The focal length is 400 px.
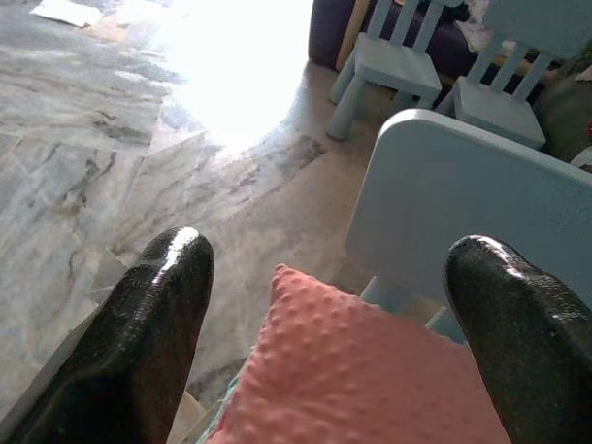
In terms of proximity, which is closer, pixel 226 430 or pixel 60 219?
pixel 226 430

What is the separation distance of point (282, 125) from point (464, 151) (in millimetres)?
1143

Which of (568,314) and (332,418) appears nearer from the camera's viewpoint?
(568,314)

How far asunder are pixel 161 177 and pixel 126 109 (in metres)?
0.329

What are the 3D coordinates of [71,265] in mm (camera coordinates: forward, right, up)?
(881, -498, -97)

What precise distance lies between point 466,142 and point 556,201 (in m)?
0.098

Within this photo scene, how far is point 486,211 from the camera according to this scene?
36.7 centimetres

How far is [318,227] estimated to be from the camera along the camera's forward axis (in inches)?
44.96

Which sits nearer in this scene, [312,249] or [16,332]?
[16,332]

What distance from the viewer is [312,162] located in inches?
52.49

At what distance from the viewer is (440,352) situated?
0.404 metres

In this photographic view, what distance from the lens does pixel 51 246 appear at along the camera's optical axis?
0.899 m

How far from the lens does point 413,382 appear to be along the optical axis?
1.220 feet

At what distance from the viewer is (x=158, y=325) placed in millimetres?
68

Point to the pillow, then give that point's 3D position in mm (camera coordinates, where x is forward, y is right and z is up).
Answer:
[359, 371], at (375, 61, -143)

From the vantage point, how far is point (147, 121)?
1.256m

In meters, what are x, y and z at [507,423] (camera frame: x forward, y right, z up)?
(0.077, 0.042, -0.040)

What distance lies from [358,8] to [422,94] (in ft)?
1.792
